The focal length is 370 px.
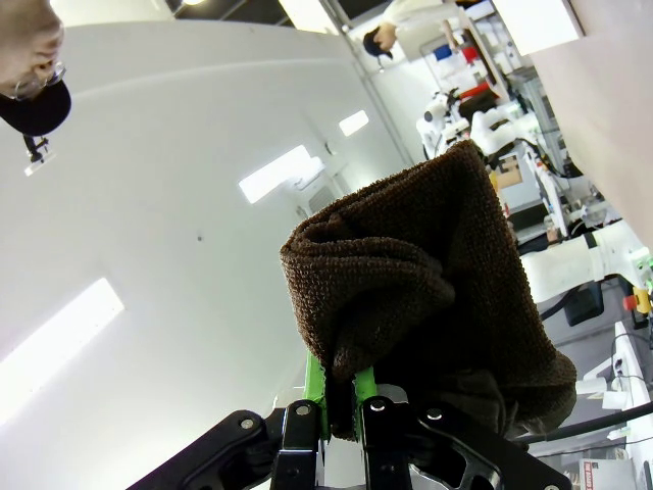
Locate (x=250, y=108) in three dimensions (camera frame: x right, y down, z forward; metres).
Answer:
(-0.620, -1.203, 2.868)

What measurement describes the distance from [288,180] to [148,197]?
4.427ft

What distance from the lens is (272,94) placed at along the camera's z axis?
3221 millimetres

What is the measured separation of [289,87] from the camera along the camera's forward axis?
3.52 meters

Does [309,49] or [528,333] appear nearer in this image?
[528,333]

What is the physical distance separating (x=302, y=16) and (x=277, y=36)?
2.03 meters

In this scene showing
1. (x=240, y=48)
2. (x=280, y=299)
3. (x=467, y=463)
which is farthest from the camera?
(x=240, y=48)

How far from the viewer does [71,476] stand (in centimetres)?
109.2

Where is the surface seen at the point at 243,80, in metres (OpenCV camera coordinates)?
(-0.706, -1.497, 2.899)

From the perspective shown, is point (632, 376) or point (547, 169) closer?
point (632, 376)

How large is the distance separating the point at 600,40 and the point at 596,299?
271.2 cm

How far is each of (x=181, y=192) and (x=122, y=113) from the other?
1.969 feet

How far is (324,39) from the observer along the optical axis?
490.9 centimetres

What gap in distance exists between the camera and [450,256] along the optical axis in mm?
121

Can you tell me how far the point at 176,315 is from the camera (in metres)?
1.81

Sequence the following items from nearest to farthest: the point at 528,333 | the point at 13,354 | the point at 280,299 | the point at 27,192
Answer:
the point at 528,333 < the point at 13,354 < the point at 27,192 < the point at 280,299

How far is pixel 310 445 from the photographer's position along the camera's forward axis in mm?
86

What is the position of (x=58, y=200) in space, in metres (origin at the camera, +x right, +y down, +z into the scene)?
(-1.252, -0.251, 1.411)

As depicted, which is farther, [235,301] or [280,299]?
[280,299]

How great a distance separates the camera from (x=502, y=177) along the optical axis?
3.11 m

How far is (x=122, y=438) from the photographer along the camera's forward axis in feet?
4.47

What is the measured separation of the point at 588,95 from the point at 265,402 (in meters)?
2.17

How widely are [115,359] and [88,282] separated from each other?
1.242ft
